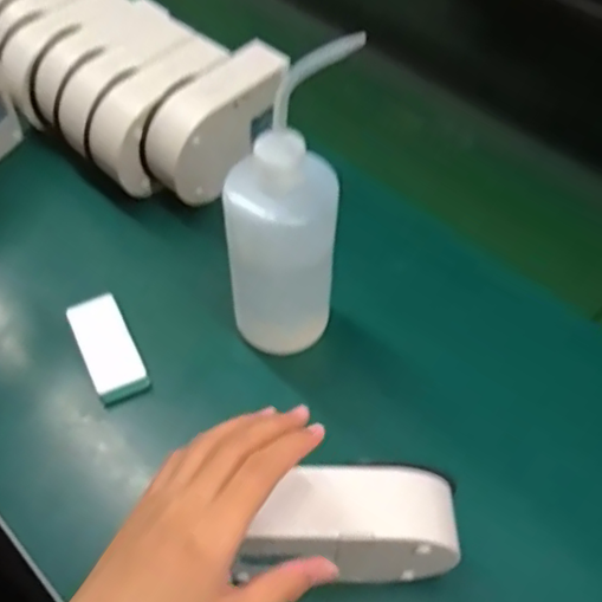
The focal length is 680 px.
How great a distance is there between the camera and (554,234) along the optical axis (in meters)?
0.74

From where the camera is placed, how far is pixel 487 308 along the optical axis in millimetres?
749

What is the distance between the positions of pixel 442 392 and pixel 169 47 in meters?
0.43

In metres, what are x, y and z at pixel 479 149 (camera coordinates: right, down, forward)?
(0.179, -0.146, 0.758)

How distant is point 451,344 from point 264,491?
482 mm

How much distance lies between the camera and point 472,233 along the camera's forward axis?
75.1 cm

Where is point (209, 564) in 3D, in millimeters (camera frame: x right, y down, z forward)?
(-40, 116, 279)

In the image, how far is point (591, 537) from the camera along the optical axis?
2.168 ft

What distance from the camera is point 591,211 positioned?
73.7 cm

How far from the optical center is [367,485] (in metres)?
0.37

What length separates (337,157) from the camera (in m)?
0.73

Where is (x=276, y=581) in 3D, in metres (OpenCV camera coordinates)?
(-0.012, 0.130, 0.297)

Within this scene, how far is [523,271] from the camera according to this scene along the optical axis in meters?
0.74

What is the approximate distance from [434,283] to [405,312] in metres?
0.04

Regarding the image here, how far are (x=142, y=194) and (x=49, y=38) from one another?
0.17m

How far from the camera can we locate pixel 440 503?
0.39 metres
